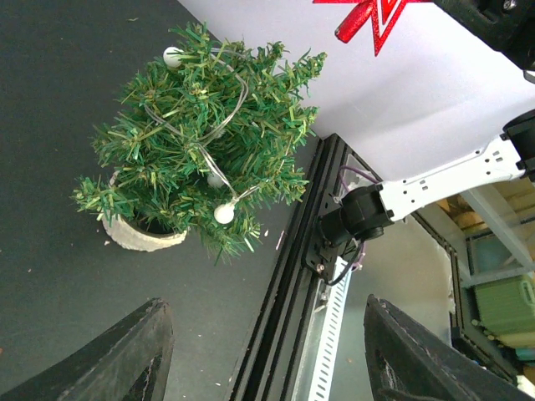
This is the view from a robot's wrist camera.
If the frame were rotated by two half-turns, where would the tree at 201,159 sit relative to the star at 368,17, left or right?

Left.

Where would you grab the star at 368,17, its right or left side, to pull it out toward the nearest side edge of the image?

Right.

